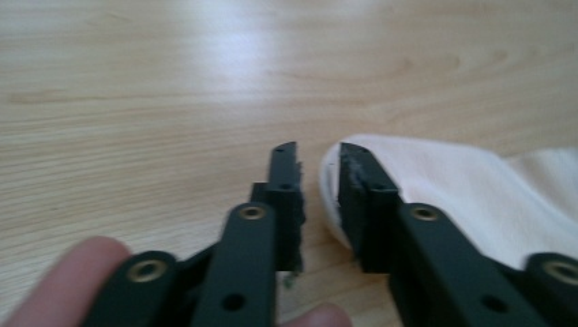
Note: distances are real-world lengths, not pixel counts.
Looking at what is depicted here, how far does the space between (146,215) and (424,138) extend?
138 millimetres

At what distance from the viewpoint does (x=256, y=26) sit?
0.614 ft

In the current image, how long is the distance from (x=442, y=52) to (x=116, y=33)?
0.21m

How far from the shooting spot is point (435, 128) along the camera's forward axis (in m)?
0.16

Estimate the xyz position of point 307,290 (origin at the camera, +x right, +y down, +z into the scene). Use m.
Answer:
(0.006, 0.045, 0.104)

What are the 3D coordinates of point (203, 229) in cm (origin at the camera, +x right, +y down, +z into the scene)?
(-3.1, 2.4, 10.9)

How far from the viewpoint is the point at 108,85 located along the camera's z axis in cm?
13.9

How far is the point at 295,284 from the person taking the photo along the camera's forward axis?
0.341 ft

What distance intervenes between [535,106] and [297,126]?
166mm

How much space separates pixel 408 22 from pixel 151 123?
0.662ft

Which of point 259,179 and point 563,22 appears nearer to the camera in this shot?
point 259,179

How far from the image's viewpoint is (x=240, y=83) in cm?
15.6

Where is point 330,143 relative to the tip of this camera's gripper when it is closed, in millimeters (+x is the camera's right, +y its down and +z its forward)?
(10, -17, 30)

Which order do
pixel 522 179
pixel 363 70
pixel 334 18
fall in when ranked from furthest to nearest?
pixel 334 18, pixel 363 70, pixel 522 179

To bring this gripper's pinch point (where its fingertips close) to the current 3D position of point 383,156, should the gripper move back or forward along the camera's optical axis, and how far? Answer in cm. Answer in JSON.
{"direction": "forward", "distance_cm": 2.0}

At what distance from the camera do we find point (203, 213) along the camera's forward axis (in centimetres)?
11.3

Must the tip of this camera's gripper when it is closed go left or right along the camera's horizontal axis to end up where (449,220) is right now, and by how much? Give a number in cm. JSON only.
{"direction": "right", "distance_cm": 2.8}

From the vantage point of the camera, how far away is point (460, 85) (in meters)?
0.19

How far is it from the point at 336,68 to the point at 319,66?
10 mm

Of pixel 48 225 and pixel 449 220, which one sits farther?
pixel 48 225

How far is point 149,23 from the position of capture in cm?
17.0

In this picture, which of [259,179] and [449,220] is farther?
[259,179]

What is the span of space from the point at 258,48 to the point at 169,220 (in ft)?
0.37

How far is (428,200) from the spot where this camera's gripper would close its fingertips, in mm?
47

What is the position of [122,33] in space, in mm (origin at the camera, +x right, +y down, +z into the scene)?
(-92, -72, 161)

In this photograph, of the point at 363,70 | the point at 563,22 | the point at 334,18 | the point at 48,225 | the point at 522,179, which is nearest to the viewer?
the point at 48,225

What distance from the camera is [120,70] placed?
14.6 centimetres
